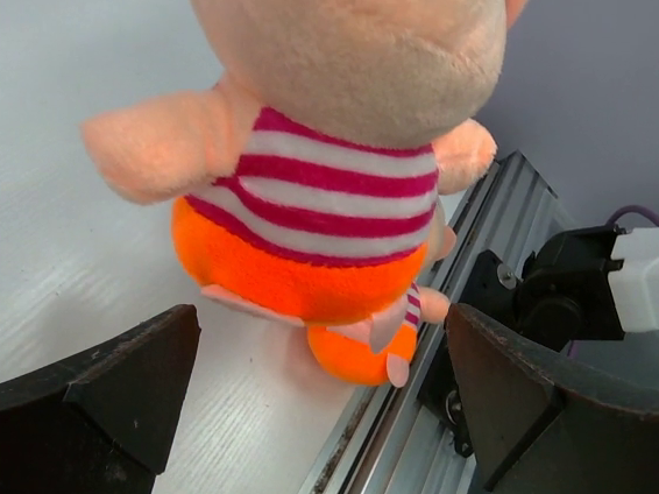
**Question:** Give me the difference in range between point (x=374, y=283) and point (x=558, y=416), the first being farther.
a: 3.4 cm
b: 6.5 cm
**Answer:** b

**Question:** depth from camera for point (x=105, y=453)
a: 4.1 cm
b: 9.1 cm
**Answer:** b

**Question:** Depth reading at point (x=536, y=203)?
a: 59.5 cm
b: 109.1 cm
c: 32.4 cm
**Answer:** a

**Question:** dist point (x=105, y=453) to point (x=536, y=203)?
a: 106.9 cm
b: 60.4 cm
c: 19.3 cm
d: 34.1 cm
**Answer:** b

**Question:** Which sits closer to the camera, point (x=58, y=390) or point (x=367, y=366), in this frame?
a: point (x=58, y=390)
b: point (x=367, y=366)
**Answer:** a

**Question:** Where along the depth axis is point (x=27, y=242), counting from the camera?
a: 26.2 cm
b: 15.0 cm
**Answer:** a

